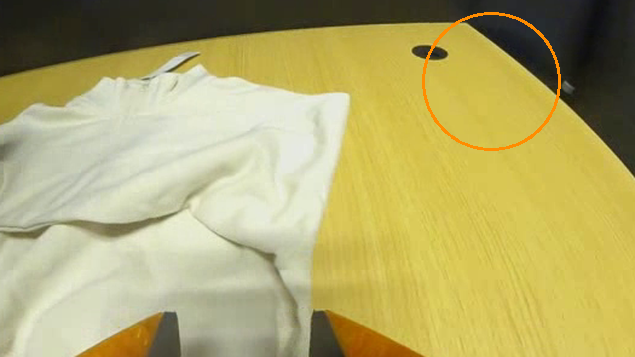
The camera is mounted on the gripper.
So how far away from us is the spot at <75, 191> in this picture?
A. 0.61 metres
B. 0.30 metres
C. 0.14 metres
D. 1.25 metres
B
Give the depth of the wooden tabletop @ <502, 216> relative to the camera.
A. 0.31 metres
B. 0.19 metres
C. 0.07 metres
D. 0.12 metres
A
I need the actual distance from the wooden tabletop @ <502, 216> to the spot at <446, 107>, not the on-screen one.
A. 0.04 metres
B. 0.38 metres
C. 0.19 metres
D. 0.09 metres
C
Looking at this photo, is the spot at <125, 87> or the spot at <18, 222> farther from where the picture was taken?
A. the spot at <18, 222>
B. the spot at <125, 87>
B
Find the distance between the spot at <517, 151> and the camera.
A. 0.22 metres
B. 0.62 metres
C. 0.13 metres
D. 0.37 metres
D
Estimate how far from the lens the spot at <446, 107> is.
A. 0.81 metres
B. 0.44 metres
B
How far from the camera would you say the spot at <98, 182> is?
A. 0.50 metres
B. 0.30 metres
B
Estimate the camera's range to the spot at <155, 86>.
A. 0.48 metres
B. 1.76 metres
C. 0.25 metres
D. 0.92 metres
A
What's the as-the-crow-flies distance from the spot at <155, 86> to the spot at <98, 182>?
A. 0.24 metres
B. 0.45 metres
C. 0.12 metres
A
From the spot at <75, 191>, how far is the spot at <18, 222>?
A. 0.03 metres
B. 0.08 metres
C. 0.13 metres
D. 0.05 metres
B
